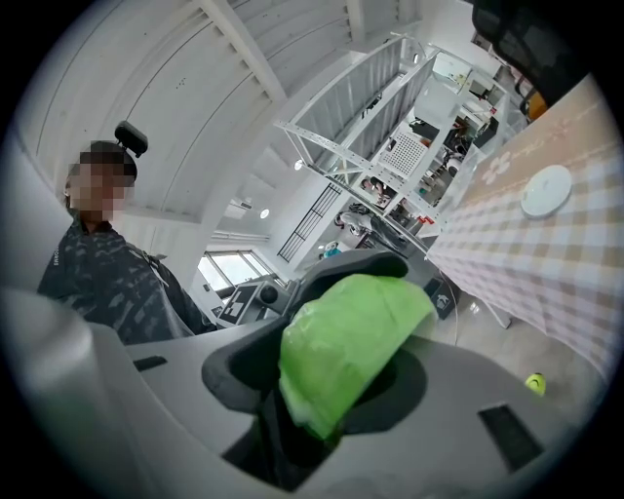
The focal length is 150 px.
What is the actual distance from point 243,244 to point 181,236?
4993 mm

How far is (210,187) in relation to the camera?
162.1cm

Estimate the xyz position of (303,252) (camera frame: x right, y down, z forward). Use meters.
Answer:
(-0.498, 0.377, 7.272)

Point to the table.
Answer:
(556, 262)

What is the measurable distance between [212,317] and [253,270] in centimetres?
324.5

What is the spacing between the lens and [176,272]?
1773mm

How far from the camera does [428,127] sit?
65.9 cm

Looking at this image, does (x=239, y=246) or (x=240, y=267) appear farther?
(x=239, y=246)

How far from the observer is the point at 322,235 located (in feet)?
23.131

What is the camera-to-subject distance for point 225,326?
5.20 inches

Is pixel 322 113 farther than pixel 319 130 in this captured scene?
No

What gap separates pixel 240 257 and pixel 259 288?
6.612 m

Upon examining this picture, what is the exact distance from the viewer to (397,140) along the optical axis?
678mm

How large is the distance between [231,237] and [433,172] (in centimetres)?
744.5

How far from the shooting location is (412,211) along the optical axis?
39.48 inches

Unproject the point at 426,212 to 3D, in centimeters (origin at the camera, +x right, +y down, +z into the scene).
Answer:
(56.9, -16.4, 63.0)

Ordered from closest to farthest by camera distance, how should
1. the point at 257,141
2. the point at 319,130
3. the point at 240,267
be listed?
the point at 319,130 < the point at 257,141 < the point at 240,267

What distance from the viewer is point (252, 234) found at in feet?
22.855
